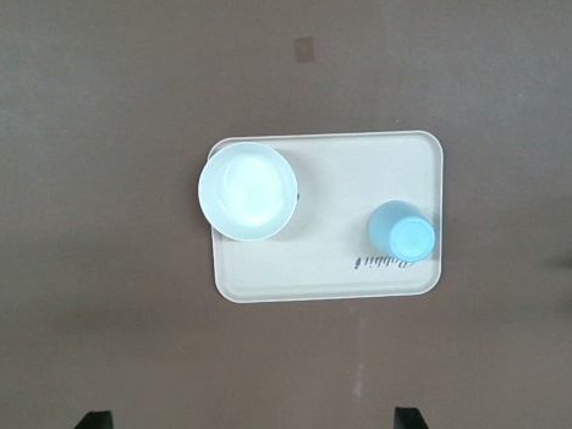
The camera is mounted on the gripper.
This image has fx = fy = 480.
The beige tray near 307,276 has a depth from the camera of 64.3 cm.
Point 170,295 has a depth from the camera of 64.2 cm.
Point 227,236 has a depth from the camera of 58.6 cm.
